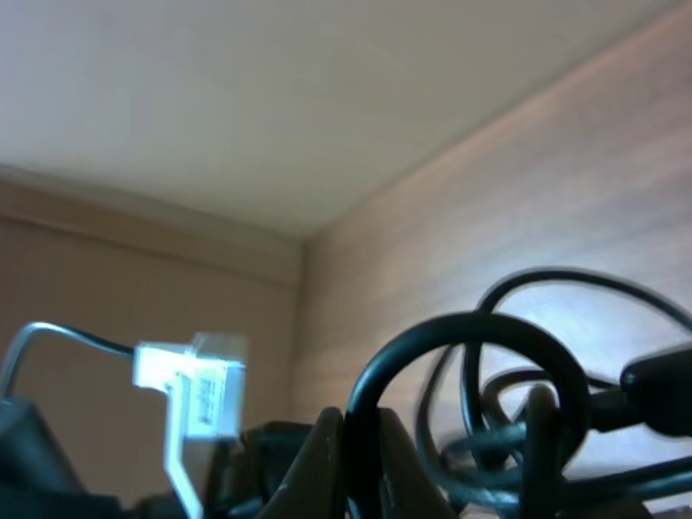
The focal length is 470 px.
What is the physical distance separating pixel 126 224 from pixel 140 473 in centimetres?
45.7

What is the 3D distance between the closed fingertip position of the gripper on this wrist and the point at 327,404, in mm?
813

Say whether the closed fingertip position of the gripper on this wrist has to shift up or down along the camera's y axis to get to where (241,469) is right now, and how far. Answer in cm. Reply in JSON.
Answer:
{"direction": "down", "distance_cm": 6.4}

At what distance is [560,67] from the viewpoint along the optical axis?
55.8 cm

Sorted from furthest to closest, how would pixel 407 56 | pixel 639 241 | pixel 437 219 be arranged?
pixel 437 219
pixel 407 56
pixel 639 241

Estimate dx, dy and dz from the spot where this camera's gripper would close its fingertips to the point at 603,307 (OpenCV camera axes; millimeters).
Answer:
(256, 14, 365)

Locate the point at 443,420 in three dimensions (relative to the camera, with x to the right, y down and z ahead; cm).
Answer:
(12.8, 21.0, 60.8)

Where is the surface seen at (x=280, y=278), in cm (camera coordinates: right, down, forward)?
(-14.6, 4.4, 106.1)

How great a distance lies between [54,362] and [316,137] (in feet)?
1.917

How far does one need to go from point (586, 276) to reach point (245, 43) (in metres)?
0.465

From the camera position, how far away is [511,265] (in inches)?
22.58

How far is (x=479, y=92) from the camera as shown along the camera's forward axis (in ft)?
2.005

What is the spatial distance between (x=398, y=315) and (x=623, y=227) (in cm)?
36.9

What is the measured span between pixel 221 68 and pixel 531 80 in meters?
0.392

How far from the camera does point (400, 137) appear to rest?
28.00 inches

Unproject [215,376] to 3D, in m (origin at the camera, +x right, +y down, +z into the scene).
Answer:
(-0.057, 0.051, 0.207)

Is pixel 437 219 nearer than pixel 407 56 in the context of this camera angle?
No

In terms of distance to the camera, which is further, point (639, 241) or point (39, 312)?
point (39, 312)

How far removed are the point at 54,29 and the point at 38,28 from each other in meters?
0.017

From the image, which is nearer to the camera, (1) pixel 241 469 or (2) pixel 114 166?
(1) pixel 241 469

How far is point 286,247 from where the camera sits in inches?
42.65

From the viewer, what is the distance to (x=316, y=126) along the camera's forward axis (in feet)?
2.272

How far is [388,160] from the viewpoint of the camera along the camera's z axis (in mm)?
773

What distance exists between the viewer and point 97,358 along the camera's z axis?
0.840m

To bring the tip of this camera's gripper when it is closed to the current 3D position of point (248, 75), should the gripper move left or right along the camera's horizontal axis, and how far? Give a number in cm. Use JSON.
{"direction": "left", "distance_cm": 12.7}

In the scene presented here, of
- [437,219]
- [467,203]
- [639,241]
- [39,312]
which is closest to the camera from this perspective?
[639,241]

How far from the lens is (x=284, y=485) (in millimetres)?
63
